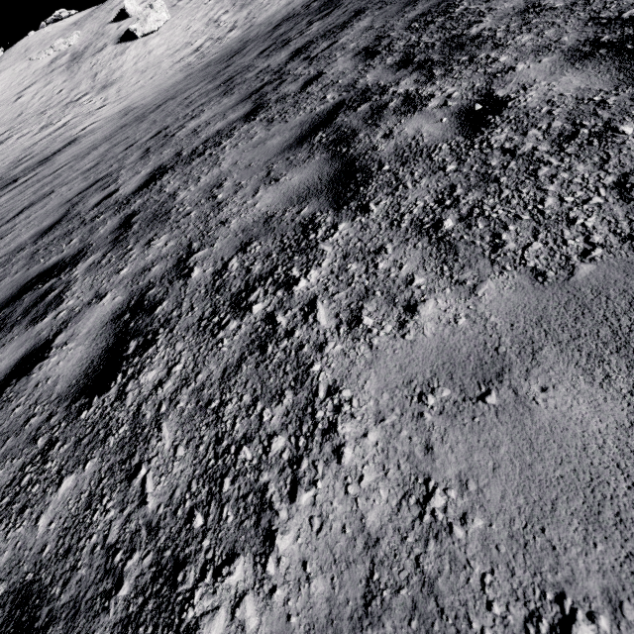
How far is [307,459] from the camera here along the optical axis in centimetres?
120

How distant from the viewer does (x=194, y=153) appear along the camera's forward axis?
5230 millimetres

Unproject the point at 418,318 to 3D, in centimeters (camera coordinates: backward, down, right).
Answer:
(-143, 1, 46)

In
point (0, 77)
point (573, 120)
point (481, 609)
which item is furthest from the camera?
point (0, 77)

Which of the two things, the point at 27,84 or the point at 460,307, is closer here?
the point at 460,307

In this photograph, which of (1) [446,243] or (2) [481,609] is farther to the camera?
(1) [446,243]

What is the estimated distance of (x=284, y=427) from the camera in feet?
4.32

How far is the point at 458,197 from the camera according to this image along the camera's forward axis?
1896 mm

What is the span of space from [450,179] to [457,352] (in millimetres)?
1328

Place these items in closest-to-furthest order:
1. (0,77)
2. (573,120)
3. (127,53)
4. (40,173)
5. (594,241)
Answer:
(594,241) < (573,120) < (40,173) < (127,53) < (0,77)

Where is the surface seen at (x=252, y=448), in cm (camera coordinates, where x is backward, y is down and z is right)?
(-131, 54, -27)

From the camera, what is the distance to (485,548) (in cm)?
86

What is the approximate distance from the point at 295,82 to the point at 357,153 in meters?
4.22

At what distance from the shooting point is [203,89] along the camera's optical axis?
1061 cm

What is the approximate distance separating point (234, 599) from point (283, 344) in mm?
985

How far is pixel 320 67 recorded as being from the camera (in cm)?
587

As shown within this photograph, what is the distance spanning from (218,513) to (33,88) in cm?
4122

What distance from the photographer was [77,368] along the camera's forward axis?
2.20 meters

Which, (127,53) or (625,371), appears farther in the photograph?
(127,53)

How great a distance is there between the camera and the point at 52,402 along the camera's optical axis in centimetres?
204

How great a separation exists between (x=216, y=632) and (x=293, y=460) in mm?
523

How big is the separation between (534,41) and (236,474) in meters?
4.36

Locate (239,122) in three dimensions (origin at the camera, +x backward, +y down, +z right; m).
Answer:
(-5.47, -3.36, -1.34)
